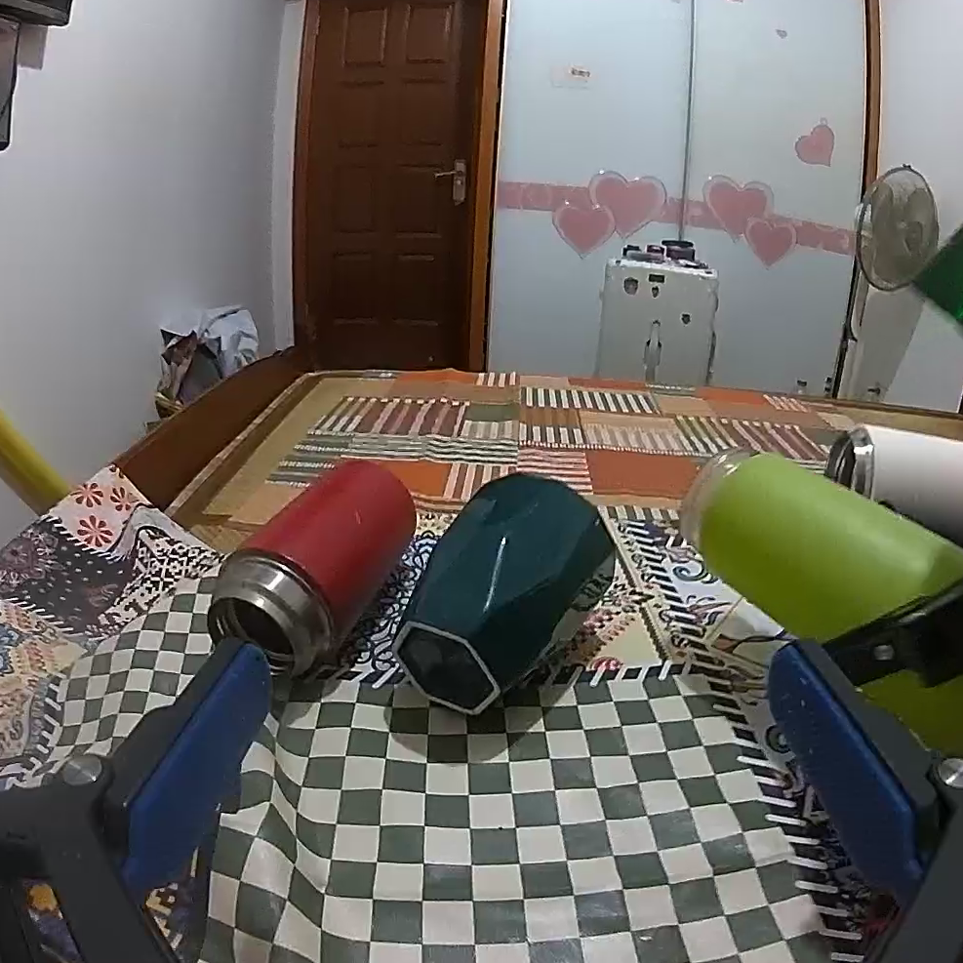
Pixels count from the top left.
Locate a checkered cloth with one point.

(x=500, y=827)

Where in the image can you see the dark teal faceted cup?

(x=508, y=593)

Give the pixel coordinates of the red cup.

(x=325, y=575)

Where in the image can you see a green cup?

(x=841, y=566)

